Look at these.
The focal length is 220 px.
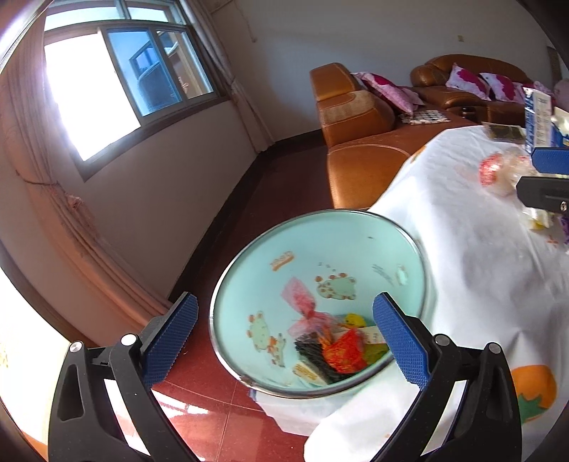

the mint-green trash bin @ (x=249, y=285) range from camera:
27.8 cm.
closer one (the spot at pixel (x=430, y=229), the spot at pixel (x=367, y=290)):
The spot at pixel (x=430, y=229).
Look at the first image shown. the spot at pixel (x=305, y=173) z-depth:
193.2 cm.
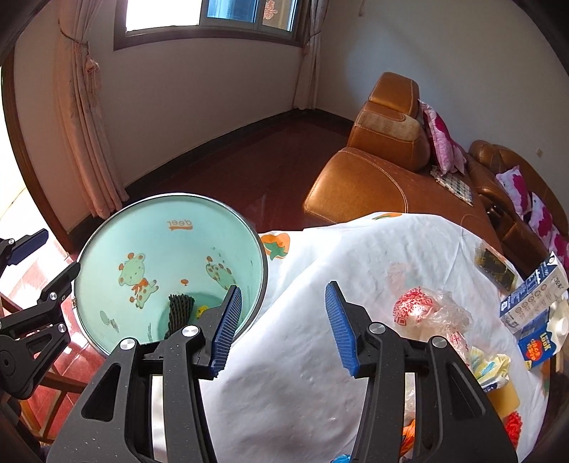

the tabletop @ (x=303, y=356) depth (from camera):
14.0 cm.
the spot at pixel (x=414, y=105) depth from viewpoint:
93.6 cm.
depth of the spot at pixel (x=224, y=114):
139.8 cm.
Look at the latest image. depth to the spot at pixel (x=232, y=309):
9.9 cm.
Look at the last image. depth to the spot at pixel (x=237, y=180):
135.1 cm.
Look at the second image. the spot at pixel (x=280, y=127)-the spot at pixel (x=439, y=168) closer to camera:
The spot at pixel (x=439, y=168).
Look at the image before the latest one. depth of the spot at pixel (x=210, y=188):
157.4 cm.
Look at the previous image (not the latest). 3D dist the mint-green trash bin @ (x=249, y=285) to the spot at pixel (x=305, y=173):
177.9 cm.
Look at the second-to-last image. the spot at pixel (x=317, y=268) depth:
33.7 cm.
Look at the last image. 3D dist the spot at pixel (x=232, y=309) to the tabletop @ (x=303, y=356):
7.7 cm.
